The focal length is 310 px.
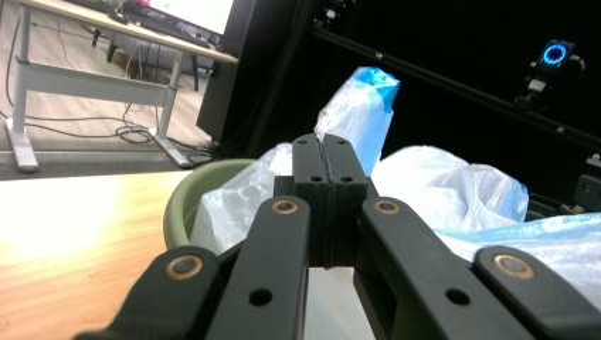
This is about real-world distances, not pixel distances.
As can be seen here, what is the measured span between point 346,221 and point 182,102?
128.60 inches

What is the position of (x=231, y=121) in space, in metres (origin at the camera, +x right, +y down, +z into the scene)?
(-0.433, -0.308, 1.941)

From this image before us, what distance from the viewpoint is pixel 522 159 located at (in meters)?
1.024

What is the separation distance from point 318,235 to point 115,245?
401 mm

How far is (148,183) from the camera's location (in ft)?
1.796

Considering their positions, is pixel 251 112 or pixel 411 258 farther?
pixel 251 112

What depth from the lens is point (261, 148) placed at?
1797 millimetres

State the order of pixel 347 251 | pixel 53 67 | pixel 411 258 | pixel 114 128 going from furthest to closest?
pixel 114 128 > pixel 53 67 > pixel 347 251 > pixel 411 258

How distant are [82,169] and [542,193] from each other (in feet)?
6.414

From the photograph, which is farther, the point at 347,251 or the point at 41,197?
the point at 41,197

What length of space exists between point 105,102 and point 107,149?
75.3 centimetres

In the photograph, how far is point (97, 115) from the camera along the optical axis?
6.854ft

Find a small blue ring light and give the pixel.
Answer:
[554,54]

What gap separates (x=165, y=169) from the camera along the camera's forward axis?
1.835m

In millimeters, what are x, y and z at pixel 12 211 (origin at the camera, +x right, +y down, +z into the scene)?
(-359, 52, 380)

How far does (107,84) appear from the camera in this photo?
5.626ft

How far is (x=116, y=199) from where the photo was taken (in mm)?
476

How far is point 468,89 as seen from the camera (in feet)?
3.518
